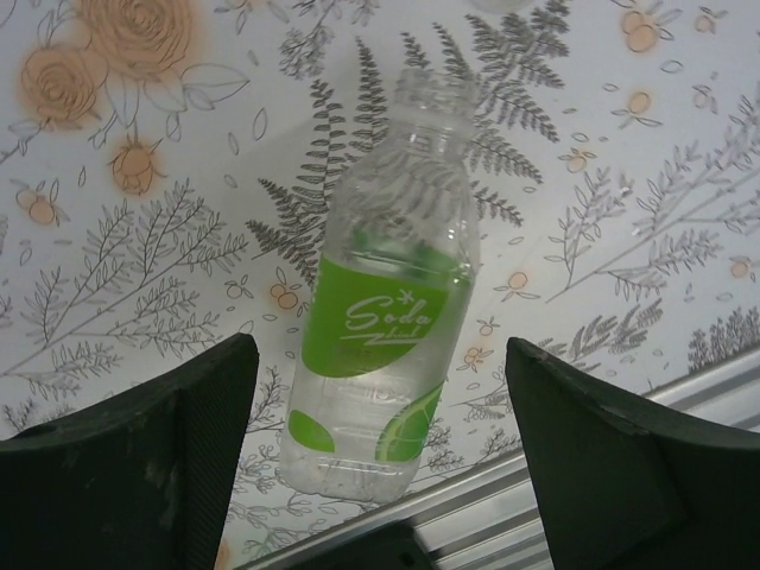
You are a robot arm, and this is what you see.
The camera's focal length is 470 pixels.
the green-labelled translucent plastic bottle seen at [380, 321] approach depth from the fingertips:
0.9 centimeters
